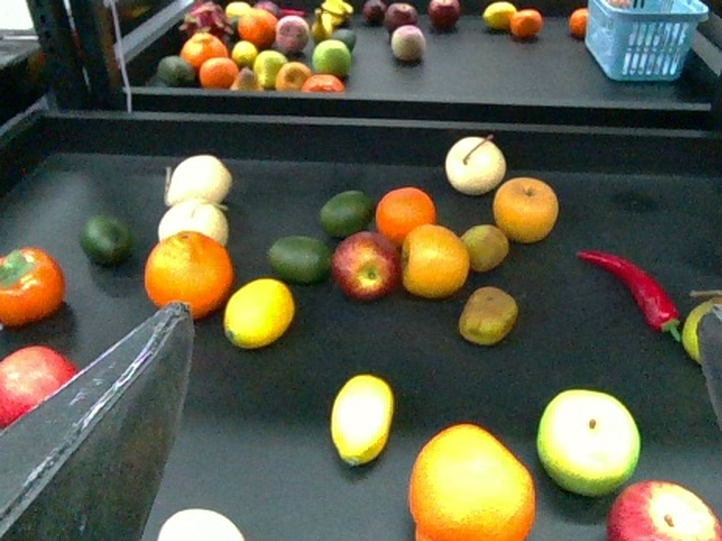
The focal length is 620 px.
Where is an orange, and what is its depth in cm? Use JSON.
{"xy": [189, 268], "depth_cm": 67.8}
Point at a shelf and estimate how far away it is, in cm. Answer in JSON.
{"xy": [608, 189], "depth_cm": 95.7}
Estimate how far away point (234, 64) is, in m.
1.309
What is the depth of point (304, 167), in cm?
102.4
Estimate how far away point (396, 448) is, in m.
0.570
